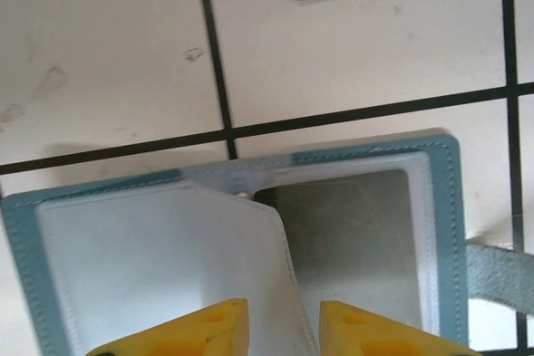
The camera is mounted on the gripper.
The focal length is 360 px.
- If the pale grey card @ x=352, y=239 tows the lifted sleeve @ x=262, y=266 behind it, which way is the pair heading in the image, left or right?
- right
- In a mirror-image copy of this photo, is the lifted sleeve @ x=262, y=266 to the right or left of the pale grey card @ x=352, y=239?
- right
